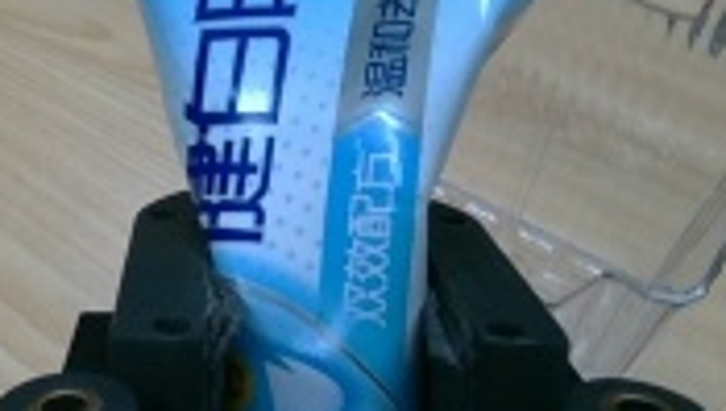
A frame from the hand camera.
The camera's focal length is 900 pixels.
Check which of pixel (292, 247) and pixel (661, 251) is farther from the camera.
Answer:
pixel (661, 251)
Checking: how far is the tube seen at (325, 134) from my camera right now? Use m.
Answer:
0.085
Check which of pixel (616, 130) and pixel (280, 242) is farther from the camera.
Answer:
pixel (616, 130)
